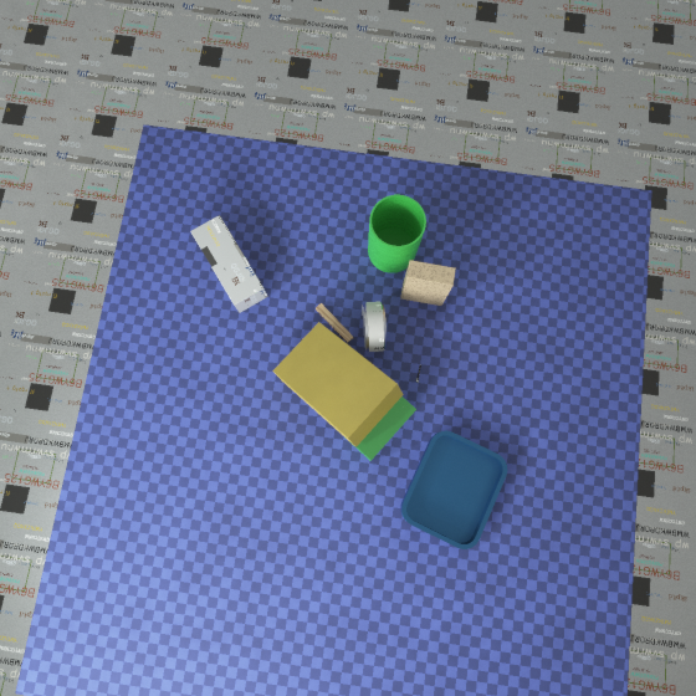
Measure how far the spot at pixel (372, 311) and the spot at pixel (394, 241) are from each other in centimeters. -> 17.6 cm
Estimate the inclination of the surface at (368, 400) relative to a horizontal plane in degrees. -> 21 deg
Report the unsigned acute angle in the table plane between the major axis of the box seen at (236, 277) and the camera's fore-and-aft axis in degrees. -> 32 deg
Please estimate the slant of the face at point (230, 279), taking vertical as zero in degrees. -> 90 deg
